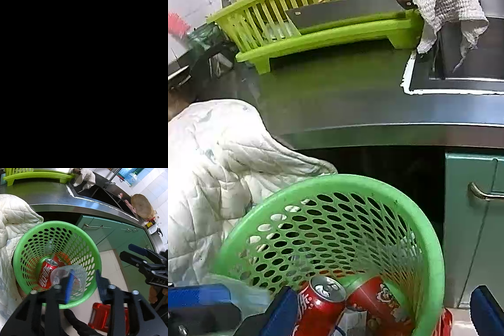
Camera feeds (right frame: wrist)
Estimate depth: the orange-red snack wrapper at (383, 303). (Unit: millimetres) About 371 millimetres.
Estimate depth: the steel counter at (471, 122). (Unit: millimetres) About 255 millimetres.
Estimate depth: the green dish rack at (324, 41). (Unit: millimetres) About 460 millimetres.
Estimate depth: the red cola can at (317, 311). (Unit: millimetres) About 314 millimetres.
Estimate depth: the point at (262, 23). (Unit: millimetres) About 458 millimetres.
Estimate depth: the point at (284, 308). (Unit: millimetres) About 97 millimetres.
